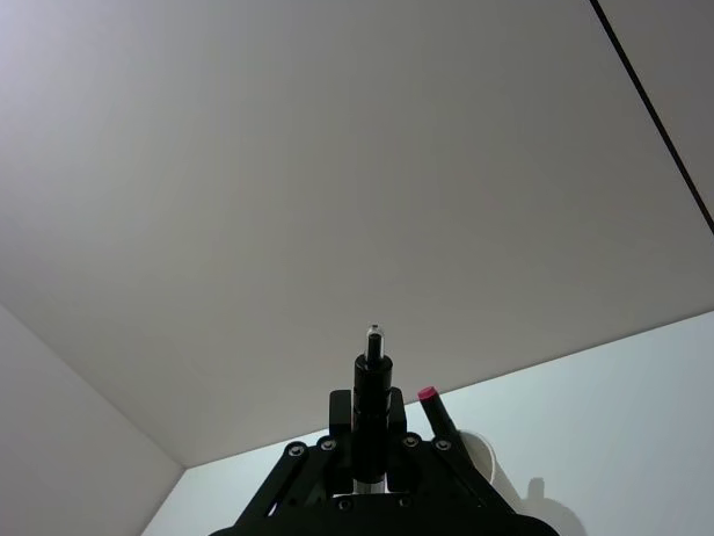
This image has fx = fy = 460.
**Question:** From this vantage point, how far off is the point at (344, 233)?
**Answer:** 52.6 centimeters.

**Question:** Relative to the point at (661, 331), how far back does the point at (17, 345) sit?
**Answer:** 33.8 centimeters.

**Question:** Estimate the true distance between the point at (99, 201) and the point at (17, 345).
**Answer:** 39.9 centimeters.

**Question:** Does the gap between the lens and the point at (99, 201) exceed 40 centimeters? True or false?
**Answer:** True.

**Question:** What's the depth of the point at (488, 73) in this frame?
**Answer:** 39.2 centimeters.

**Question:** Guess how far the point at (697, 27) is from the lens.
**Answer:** 33.4 centimeters.

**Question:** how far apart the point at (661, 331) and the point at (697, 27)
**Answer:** 28.4 centimeters.

